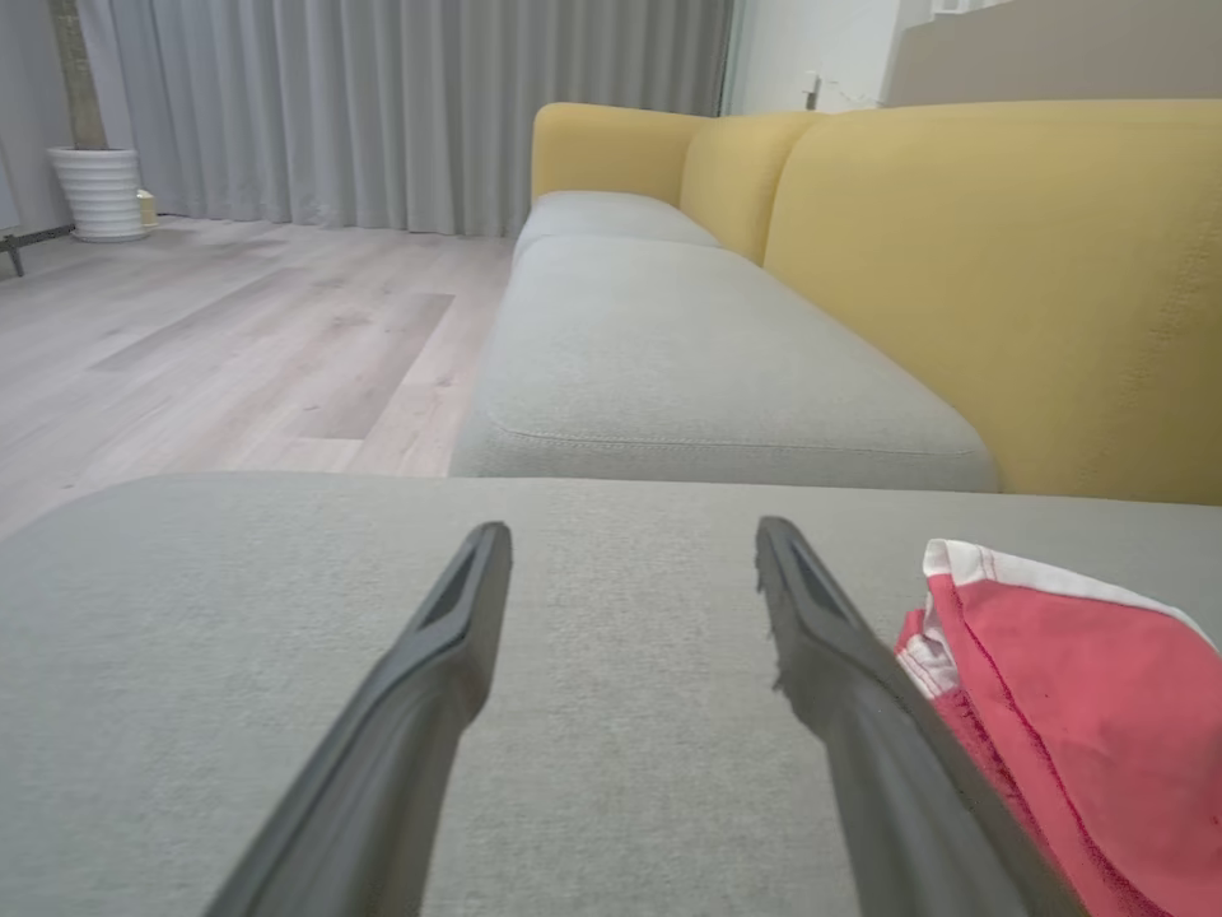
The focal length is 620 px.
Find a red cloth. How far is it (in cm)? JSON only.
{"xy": [1146, 766], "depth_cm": 18.7}
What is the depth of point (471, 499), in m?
0.40
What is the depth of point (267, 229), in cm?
323.6
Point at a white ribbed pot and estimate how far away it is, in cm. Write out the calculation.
Pixel: (94, 170)
Edges: (67, 197), (137, 187)
Apparent span = √((137 - 67)² + (197 - 187)²) = 71 px
Physical span ≈ 28.2 cm
Depth = focal length · physical span / apparent span = 620 · 28.2 / 71 = 246.3 cm
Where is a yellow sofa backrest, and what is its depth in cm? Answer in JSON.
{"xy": [1134, 269], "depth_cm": 54.4}
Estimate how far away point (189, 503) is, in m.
0.37
